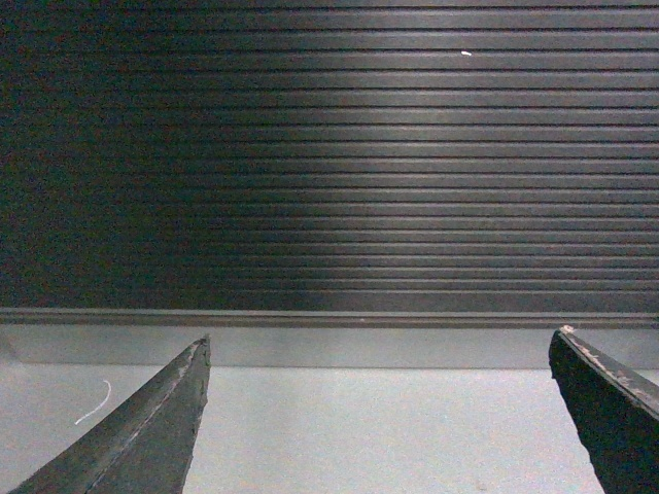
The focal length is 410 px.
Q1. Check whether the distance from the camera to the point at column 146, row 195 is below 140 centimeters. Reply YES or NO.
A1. YES

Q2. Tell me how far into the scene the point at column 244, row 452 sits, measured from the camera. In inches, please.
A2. 27.1 inches.

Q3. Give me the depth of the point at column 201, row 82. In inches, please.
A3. I'd estimate 21.1 inches.

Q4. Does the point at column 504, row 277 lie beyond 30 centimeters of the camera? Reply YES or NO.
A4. YES

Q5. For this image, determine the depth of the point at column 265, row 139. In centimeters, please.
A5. About 56.9 centimeters.

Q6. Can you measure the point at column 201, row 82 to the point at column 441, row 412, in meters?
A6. 0.671 meters

